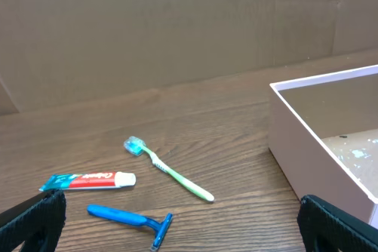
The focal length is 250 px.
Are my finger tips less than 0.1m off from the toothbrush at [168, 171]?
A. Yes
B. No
B.
